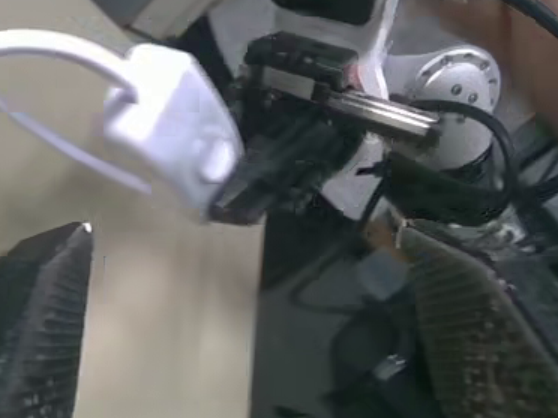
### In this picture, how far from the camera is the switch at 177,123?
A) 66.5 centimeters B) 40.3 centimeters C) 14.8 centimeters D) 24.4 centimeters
C

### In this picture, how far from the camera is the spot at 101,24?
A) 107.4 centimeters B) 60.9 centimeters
B

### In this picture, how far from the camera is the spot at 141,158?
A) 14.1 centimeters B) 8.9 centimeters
A

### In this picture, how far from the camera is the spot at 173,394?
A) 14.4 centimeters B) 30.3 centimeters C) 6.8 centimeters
B

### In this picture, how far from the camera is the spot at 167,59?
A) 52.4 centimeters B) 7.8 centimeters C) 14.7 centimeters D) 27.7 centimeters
C

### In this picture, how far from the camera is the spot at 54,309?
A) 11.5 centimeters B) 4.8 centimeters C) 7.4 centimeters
C

